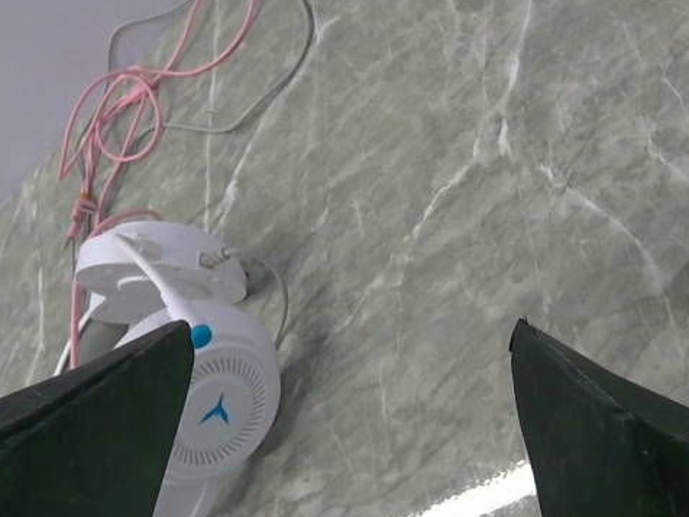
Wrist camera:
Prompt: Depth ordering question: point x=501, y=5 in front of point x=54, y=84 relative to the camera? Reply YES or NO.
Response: YES

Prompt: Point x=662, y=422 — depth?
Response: 81 mm

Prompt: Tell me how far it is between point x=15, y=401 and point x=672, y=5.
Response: 304 mm

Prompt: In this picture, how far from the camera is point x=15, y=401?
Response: 94 mm

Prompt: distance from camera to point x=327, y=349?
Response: 324 mm

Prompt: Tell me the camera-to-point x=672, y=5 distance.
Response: 262 mm

